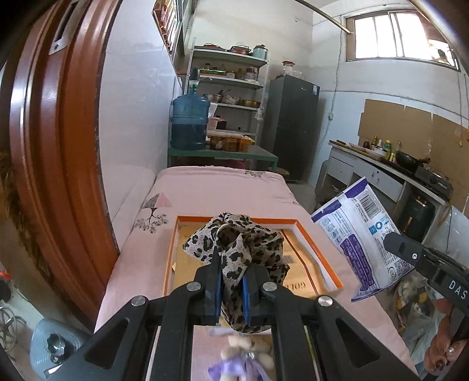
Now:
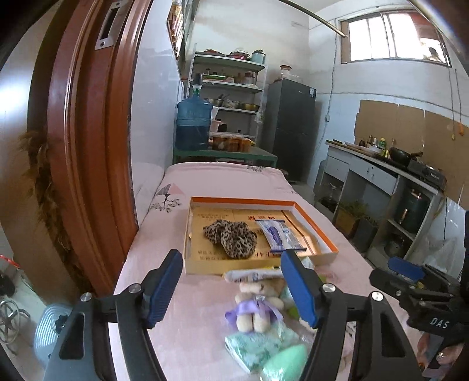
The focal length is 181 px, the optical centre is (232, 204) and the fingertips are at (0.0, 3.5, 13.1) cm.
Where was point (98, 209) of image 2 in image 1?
[69, 240]
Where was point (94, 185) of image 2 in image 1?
[60, 215]
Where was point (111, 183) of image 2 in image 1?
[75, 211]
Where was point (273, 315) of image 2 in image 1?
[261, 378]
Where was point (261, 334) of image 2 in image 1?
out of view
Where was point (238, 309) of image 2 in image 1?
[223, 367]
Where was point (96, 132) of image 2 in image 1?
[53, 147]
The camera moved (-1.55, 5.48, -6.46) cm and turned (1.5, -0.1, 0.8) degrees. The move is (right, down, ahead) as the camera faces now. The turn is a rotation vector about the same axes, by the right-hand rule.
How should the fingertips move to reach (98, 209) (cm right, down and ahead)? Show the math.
Same point in image 1: (69, 240)
Lens distortion: too large to triangulate
Estimated depth ~ 24.4 cm
Right of the camera ~ -22.7 cm
Down from the camera ~ 0.8 cm
Offset = (right, down, depth) - fingertips = (-22.7, 0.8, 24.4) - (0.0, 3.5, 13.1) = (-22.7, -2.7, 11.3) cm
Between the fingers? no
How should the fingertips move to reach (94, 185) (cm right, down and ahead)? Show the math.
Same point in image 1: (60, 215)
Lens distortion: too large to triangulate
Estimated depth ~ 22.6 cm
Right of the camera ~ -22.1 cm
Down from the camera ~ -3.0 cm
Offset = (right, down, depth) - fingertips = (-22.1, -3.0, 22.6) - (0.0, 3.5, 13.1) = (-22.1, -6.5, 9.5) cm
Between the fingers? no
